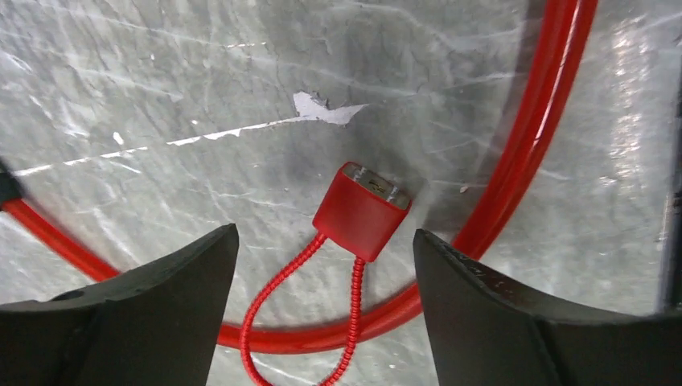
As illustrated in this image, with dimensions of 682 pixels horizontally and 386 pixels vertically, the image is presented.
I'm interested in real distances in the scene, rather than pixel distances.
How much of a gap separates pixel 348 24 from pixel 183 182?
128 mm

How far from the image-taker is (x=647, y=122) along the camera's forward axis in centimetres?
11.4

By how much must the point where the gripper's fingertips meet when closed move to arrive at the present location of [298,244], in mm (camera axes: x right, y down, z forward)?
(-16, 9, 39)

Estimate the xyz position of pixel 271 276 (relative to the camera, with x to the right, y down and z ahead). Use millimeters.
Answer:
(-41, 48, 205)

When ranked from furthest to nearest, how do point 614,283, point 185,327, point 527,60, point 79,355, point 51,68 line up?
point 51,68 > point 614,283 > point 527,60 > point 185,327 > point 79,355

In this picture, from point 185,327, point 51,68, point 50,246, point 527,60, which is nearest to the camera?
point 185,327

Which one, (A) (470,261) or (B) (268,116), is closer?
(A) (470,261)

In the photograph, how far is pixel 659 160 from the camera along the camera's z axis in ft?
0.384

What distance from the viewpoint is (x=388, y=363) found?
20.1 cm

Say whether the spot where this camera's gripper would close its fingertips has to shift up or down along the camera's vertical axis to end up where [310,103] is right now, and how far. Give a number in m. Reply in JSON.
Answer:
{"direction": "up", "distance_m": 0.058}

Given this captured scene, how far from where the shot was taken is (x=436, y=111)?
0.444 ft

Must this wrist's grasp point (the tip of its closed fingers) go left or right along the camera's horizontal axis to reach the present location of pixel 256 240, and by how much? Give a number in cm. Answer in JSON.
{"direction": "left", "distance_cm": 4.1}

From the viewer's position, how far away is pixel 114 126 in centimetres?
20.0

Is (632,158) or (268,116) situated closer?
(632,158)

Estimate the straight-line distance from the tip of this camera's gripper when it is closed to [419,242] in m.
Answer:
0.039

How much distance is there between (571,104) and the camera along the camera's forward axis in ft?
0.391

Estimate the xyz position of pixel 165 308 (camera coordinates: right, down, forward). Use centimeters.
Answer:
(-4.4, 2.8, 8.7)

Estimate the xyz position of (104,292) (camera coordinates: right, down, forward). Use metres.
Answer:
(-0.053, 0.022, 0.078)

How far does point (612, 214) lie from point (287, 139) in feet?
0.445

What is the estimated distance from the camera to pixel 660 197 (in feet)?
0.398

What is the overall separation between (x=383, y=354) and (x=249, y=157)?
13.4 centimetres

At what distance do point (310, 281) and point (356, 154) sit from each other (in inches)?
3.25

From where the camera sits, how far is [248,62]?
15.4cm

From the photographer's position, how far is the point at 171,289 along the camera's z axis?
9.0 cm

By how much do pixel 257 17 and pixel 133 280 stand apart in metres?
0.113

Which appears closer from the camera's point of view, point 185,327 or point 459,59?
point 185,327

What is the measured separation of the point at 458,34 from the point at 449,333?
0.100 meters
